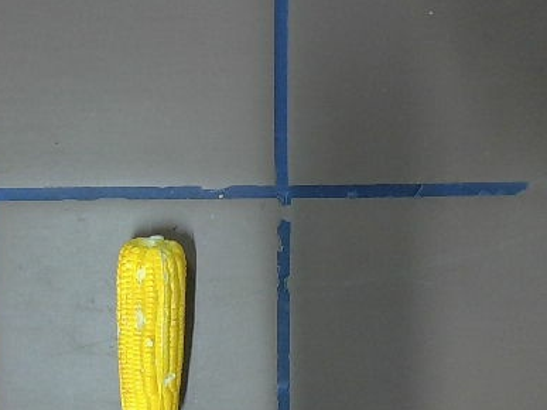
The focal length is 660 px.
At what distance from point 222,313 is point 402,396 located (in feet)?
0.516

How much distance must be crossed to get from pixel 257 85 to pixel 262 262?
0.135m

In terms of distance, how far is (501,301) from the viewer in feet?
1.717

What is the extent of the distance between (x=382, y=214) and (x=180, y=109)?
0.172 m

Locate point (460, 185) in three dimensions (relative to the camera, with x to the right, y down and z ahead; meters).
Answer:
(0.140, -0.014, 0.511)

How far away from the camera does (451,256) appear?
0.518 meters

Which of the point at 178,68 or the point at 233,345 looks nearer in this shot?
the point at 178,68

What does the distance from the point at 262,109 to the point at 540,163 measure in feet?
0.693

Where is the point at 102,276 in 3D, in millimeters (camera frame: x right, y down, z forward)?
(-134, 56, 510)

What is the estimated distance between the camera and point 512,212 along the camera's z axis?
51.5 cm

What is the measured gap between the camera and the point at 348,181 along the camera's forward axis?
1.664 feet

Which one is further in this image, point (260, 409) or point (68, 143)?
point (260, 409)

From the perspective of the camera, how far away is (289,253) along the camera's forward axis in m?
0.513

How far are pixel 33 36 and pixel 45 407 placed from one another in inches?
11.56

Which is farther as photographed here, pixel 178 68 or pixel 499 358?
pixel 499 358

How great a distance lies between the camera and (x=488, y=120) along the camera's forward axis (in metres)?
0.505

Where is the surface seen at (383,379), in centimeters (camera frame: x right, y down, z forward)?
(8.7, 13.8, 52.9)

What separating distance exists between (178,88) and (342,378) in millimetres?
260

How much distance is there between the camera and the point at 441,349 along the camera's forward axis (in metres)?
0.527

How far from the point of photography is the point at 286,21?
0.488 meters

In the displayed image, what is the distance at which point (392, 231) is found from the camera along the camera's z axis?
20.22 inches
